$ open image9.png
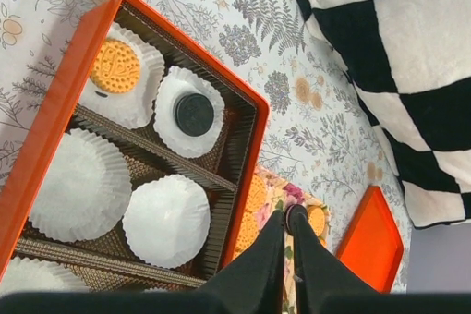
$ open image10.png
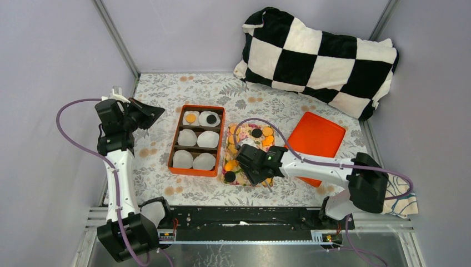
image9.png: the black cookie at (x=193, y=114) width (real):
44 mm
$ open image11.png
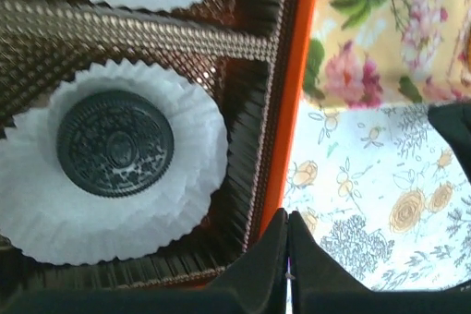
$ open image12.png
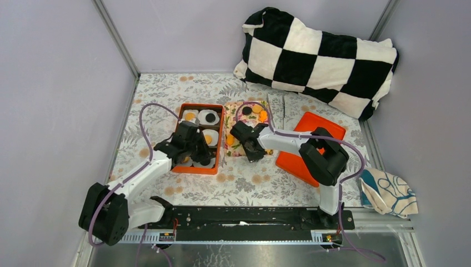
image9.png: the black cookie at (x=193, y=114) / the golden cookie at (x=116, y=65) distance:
94 mm
